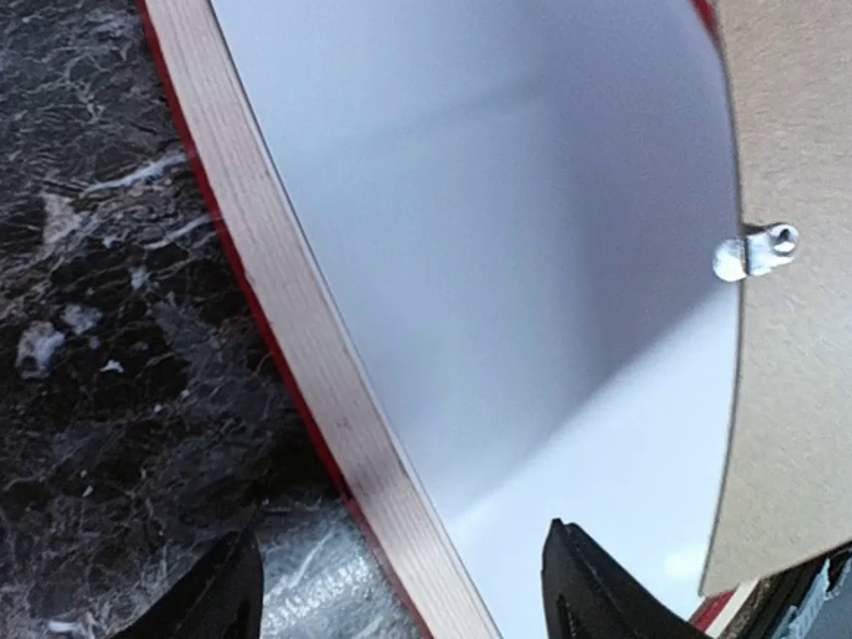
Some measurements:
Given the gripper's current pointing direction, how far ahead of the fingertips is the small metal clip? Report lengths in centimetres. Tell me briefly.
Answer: About 1.4cm along the axis.
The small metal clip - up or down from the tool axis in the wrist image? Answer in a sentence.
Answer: It has to go up to point at the small metal clip.
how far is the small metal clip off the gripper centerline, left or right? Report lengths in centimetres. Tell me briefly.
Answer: 7.1cm right, roughly.
